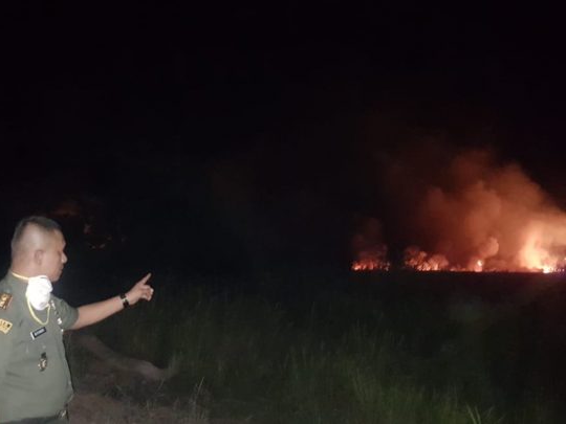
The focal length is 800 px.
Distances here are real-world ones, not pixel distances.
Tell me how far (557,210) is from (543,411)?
23.7 m

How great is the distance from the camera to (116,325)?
11483 mm

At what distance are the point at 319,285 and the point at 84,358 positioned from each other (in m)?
7.81

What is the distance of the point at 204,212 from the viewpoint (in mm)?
29789

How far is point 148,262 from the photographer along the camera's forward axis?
24785 millimetres

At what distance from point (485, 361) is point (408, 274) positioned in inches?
249

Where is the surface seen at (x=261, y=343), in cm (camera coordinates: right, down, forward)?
(-30, 186, 1131)

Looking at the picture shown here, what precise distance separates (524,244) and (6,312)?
91.6 ft

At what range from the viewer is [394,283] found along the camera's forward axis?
55.2 feet

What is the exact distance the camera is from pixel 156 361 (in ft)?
34.2

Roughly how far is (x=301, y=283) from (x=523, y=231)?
16.0 meters

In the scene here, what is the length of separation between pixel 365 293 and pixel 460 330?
318cm

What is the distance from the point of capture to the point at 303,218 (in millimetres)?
31770

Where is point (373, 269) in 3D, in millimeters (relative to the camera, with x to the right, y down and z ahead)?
(2122, 1354, 19013)

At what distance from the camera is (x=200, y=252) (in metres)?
27.6

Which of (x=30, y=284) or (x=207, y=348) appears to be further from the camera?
(x=207, y=348)

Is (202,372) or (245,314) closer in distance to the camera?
(202,372)

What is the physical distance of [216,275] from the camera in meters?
20.9

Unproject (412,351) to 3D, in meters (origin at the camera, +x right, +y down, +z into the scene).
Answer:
(1.89, 2.05, 11.92)

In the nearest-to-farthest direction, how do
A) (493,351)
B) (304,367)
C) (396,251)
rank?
(304,367) → (493,351) → (396,251)

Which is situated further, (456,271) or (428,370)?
(456,271)

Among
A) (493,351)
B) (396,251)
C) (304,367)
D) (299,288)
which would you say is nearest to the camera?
(304,367)

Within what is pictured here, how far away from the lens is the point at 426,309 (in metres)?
14.2
